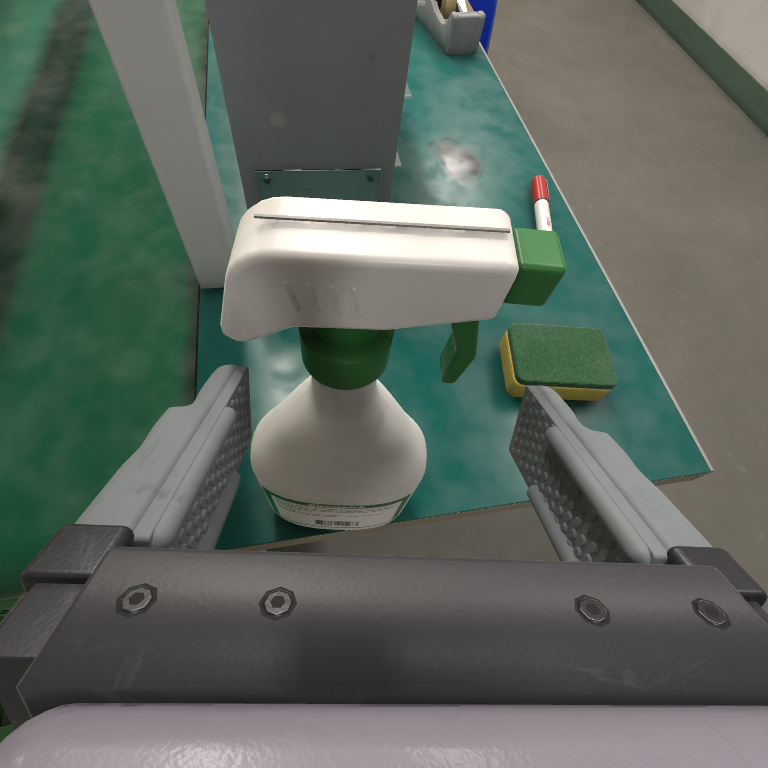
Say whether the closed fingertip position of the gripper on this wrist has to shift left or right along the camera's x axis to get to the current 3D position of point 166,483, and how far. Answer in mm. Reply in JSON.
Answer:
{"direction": "left", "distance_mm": 46}

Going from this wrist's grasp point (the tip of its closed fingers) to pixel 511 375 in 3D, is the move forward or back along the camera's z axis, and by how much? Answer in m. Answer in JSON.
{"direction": "forward", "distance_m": 0.241}

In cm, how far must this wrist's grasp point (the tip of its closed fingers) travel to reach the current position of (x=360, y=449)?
5.3

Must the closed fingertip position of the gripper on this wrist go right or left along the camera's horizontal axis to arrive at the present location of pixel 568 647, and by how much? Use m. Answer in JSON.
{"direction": "right", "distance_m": 0.022}

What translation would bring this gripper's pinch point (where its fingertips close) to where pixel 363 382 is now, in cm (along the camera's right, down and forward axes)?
(-0.8, -1.0, 0.1)

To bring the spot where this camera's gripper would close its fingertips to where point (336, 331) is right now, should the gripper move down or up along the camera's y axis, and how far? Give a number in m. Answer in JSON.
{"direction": "up", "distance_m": 0.026}

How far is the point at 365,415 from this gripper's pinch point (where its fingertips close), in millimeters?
34

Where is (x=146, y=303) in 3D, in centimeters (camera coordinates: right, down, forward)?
(-23.0, -7.8, 41.5)

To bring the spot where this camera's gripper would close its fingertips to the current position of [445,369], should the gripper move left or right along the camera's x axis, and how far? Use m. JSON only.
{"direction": "right", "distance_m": 0.022}

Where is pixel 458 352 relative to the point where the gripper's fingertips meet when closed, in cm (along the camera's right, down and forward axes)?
(2.5, -2.1, -0.3)

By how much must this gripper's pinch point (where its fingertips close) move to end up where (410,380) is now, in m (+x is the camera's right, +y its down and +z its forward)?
(0.024, -0.013, 0.249)

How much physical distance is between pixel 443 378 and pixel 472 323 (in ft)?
0.120

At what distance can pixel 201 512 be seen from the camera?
0.342 feet

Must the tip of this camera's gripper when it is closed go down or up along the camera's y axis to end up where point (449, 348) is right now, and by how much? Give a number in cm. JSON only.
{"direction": "up", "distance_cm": 2.3}

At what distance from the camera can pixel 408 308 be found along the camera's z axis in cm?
12.2

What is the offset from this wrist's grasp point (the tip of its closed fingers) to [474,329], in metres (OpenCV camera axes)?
(0.028, -0.027, -0.015)

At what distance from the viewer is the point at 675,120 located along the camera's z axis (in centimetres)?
218.7

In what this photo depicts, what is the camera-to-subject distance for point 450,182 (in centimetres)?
55.2

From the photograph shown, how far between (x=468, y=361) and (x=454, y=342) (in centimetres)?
1.1
